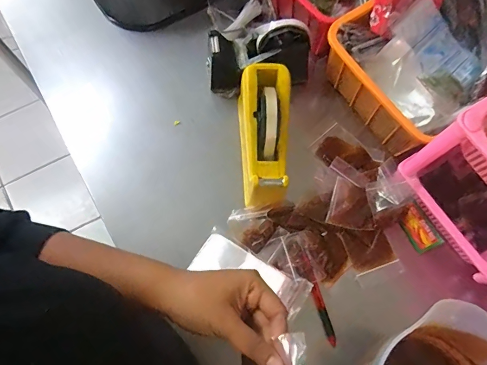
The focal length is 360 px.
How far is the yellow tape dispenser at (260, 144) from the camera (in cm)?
50.6
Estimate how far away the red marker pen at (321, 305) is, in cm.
48.0
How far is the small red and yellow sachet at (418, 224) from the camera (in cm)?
52.4
